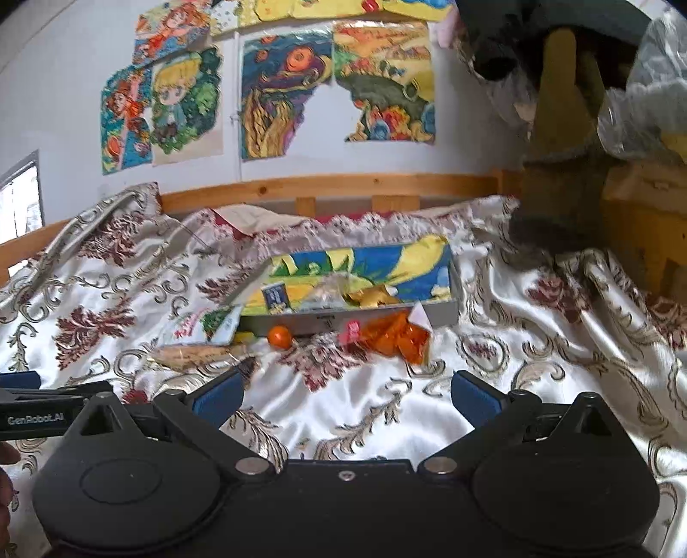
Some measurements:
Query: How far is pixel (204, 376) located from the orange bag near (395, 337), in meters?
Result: 0.219 m
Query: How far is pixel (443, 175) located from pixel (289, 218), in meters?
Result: 0.393 m
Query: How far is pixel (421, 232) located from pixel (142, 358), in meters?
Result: 0.574 m
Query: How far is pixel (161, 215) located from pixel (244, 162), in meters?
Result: 0.271 m
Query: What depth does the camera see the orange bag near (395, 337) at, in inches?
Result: 14.0 in
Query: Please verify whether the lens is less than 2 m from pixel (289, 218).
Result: yes
